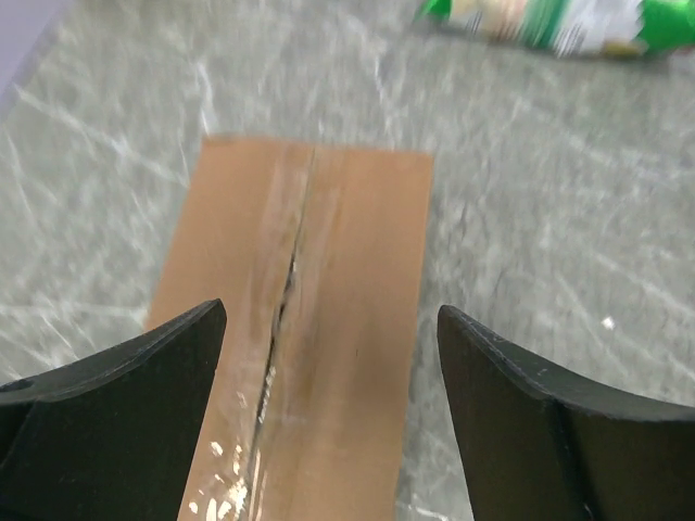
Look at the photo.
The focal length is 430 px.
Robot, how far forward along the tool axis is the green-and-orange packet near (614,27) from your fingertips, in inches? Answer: 12.7 in
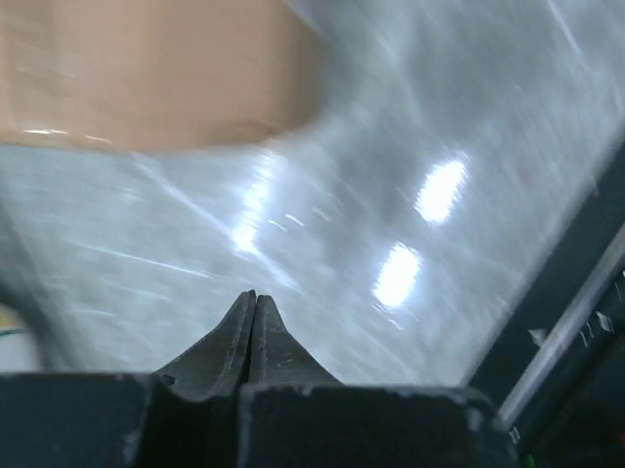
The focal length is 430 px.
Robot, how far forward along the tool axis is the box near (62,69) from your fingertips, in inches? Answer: 5.7 in
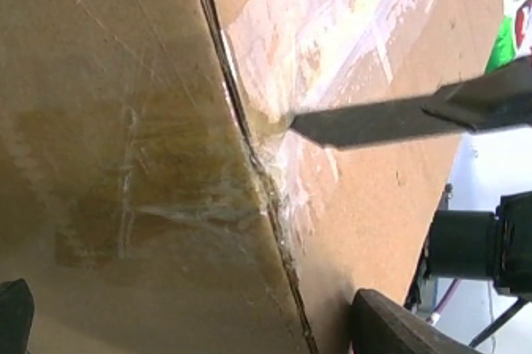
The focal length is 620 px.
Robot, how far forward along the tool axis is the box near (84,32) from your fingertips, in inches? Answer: 0.3 in
